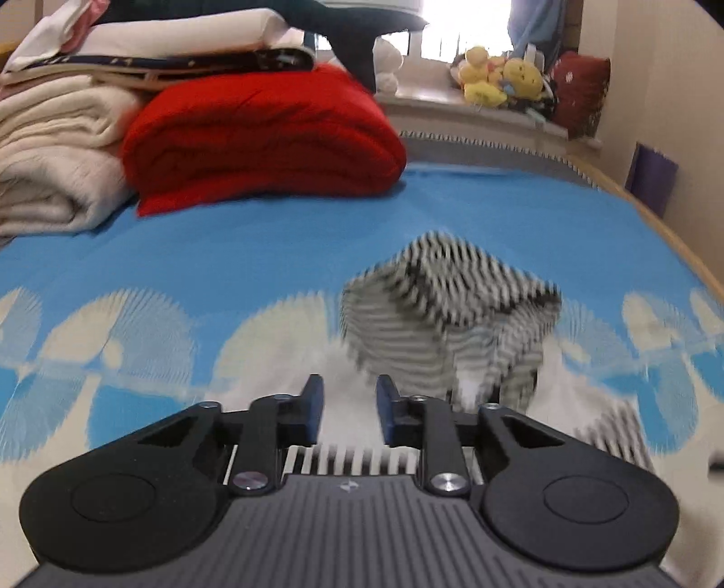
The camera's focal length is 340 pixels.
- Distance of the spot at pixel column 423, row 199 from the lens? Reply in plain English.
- The spot at pixel column 423, row 199 is at a depth of 703 mm.
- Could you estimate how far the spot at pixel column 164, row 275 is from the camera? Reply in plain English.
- The spot at pixel column 164, row 275 lies at roughly 498 mm from the camera.
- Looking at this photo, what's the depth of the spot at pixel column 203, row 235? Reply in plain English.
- In camera coordinates, the spot at pixel column 203, row 235 has a depth of 582 mm.
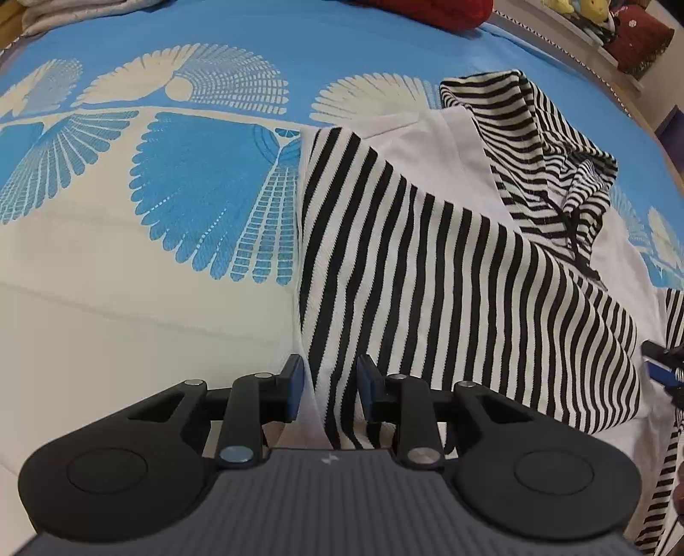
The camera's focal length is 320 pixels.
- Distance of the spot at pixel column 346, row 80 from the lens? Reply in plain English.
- The spot at pixel column 346, row 80 is at a depth of 327 mm.
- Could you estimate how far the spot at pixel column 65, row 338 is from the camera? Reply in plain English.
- The spot at pixel column 65, row 338 lies at roughly 173 mm from the camera.
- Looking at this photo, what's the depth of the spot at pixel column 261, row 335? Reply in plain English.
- In camera coordinates, the spot at pixel column 261, row 335 has a depth of 201 mm.
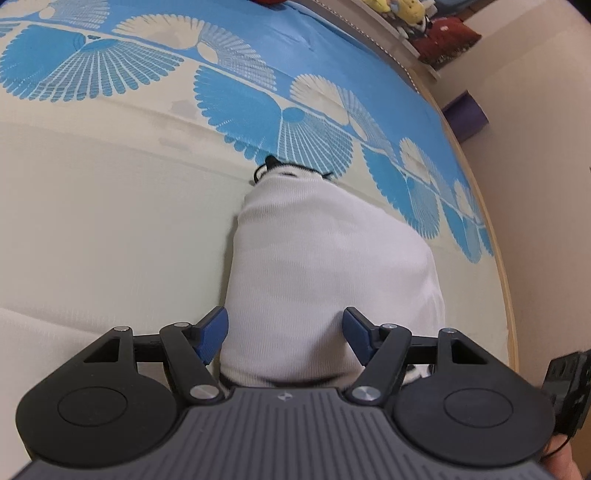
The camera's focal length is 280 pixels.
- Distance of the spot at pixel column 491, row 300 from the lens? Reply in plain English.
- The spot at pixel column 491, row 300 is at a depth of 609 mm.
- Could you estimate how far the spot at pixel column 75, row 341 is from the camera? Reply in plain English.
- The spot at pixel column 75, row 341 lies at roughly 136 mm from the camera.
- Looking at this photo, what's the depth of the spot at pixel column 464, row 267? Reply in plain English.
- In camera coordinates, the spot at pixel column 464, row 267 has a depth of 547 mm.
